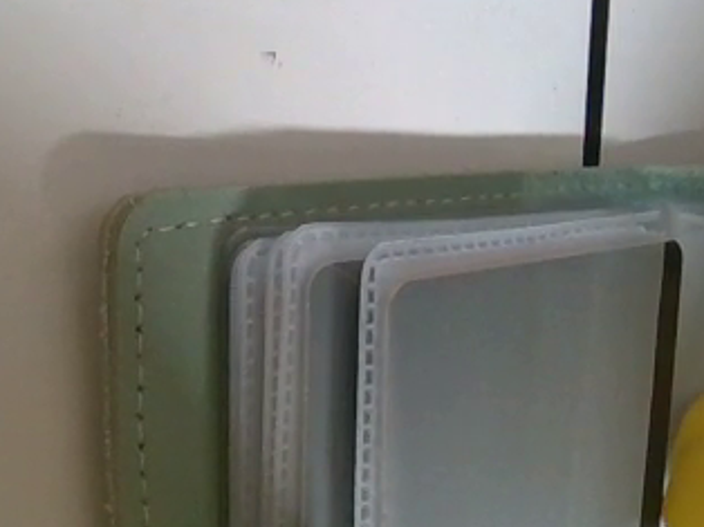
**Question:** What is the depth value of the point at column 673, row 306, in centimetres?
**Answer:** It's roughly 12.3 cm from the lens.

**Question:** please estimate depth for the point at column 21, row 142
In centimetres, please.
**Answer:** That's 8.0 cm.

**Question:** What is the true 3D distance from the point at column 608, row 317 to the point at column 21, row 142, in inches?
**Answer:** About 2.9 in apart.

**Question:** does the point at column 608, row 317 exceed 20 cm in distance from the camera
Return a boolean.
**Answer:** False

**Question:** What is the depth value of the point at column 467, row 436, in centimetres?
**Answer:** I'd say 10.3 cm.

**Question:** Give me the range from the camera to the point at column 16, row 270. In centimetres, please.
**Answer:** Depth: 8.1 cm.

